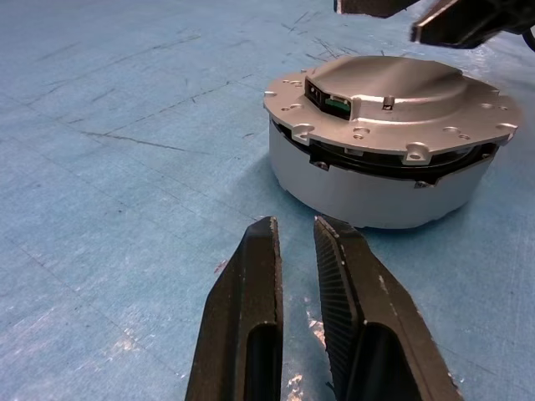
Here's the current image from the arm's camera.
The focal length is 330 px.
Give me the range from the camera to the grey lid at x=388, y=109. Answer in centimetres.
11.4
Give me the range from the camera to the motor housing at x=375, y=189. Answer in centimetres.
11.5
Is the motor housing at x=375, y=189's width under 21 centimeters? Reply YES or NO.
YES
What is the direct line distance between the grey lid at x=388, y=109 and the motor housing at x=375, y=189, in centimetres?
2.8
